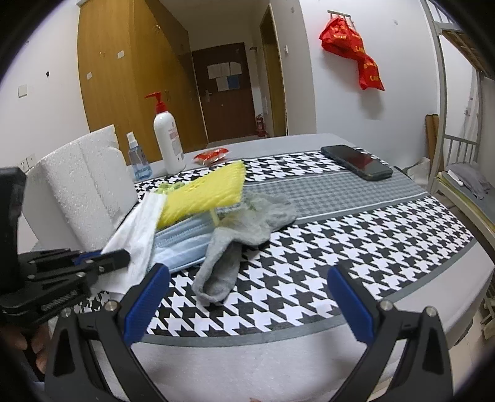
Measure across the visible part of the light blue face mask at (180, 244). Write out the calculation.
Real size ≈ 4.4 cm
Endpoints: (173, 224), (188, 267)
Size in pixels = √((188 − 173)² + (267 − 224)²) = 46 px
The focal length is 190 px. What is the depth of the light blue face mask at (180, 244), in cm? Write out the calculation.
Depth = focal length × real size ÷ size in pixels = 190 × 4.4 ÷ 46 = 18.2 cm
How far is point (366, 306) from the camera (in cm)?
6.3
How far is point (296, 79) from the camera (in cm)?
130.2
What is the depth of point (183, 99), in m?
2.264
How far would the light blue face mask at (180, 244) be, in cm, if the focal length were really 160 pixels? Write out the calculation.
Depth = focal length × real size ÷ size in pixels = 160 × 4.4 ÷ 46 = 15.3 cm
